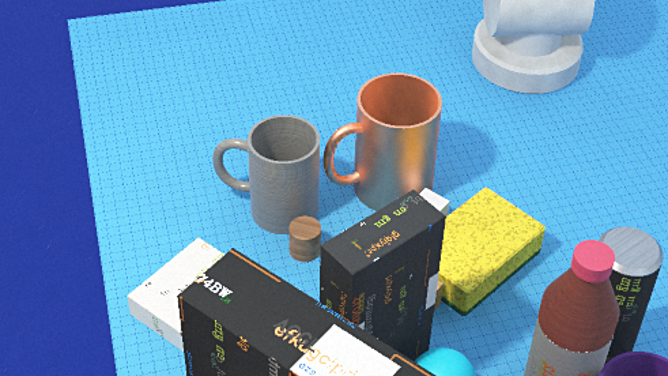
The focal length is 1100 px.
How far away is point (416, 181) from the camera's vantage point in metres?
1.052

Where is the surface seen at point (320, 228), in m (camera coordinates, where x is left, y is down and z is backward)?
(0.012, 0.037, -1.020)

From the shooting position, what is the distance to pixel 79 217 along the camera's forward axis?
1956 mm

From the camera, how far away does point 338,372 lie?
71.3cm

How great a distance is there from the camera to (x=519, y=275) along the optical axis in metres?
1.024

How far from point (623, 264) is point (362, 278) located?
213 millimetres

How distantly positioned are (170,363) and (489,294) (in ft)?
0.950

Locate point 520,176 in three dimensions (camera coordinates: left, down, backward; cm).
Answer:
(-19.1, -1.2, -111.8)

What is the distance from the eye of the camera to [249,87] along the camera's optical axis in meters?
1.208

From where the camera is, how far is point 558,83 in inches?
47.42

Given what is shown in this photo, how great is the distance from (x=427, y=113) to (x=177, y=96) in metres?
0.292

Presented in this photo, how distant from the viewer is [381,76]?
41.25 inches

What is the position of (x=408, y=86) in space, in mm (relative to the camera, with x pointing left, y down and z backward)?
(-72, -98, -1059)

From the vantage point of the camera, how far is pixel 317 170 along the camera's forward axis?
102.8 centimetres

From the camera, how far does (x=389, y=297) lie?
2.808ft
